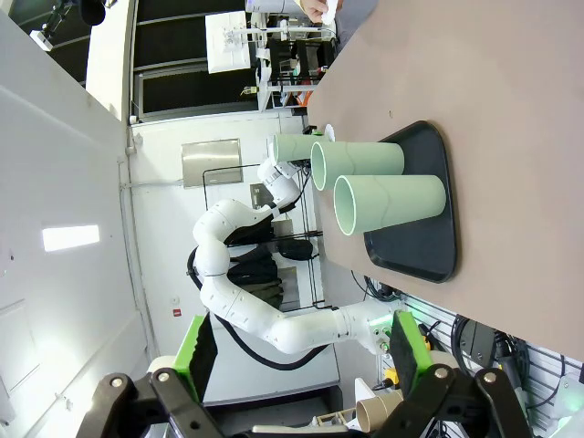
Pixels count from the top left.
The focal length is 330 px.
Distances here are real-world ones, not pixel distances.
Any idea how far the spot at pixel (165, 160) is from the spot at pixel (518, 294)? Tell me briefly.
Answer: ~422.6 cm
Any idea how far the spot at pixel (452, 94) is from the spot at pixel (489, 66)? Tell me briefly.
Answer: ~8.9 cm
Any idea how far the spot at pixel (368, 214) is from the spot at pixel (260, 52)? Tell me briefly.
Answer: ~285.4 cm
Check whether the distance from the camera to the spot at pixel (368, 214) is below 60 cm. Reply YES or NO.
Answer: YES
